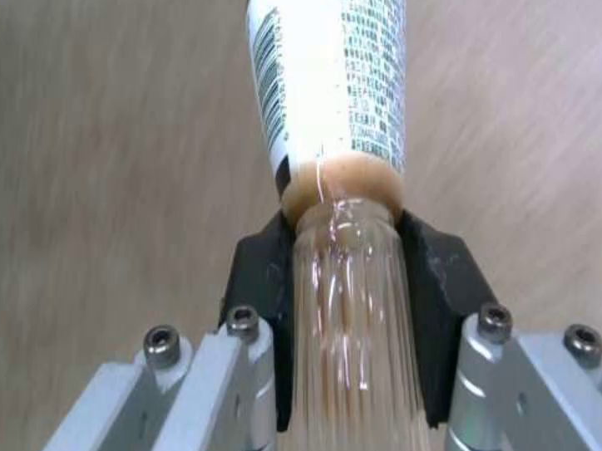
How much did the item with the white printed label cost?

I can't tell its price from the photo.

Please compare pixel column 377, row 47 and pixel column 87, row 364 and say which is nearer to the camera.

pixel column 377, row 47

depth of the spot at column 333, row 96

11.7 cm

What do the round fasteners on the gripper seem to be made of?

Shiny metal

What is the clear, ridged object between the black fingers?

It looks like a transparent, ridged cap or container, held between the gripper's fingers.

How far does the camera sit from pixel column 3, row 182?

32.6 cm

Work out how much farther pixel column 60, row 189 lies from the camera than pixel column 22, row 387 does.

5.7 cm

